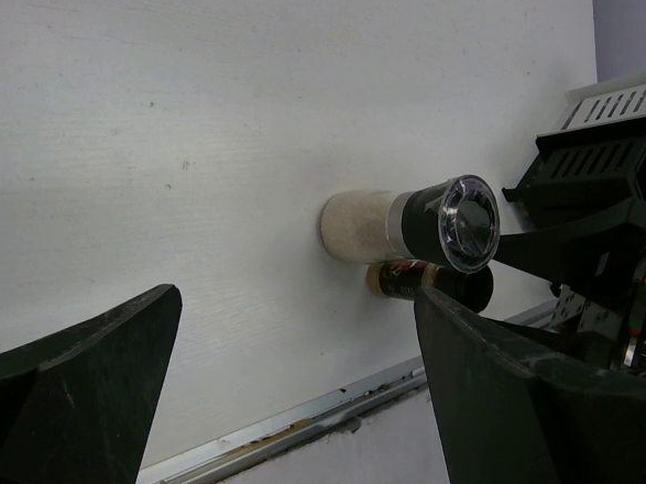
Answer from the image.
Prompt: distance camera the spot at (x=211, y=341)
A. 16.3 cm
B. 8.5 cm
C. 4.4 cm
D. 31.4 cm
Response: D

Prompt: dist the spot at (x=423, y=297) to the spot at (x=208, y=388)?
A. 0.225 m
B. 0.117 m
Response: A

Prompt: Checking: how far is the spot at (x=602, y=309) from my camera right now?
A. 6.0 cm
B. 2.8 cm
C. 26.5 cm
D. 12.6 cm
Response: C

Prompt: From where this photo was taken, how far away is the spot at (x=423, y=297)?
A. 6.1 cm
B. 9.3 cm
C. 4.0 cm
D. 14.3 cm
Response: D

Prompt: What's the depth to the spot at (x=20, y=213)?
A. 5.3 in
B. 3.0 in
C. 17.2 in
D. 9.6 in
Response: D

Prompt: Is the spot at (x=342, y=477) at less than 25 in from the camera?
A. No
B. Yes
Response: B

